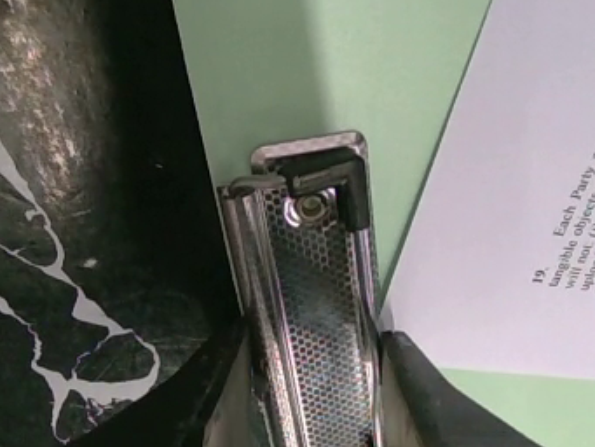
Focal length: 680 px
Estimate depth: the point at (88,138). 125 millimeters
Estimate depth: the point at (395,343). 132 millimeters
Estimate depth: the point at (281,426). 149 millimeters
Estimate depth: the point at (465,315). 156 millimeters
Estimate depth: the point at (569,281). 156 millimeters
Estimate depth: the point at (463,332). 158 millimeters
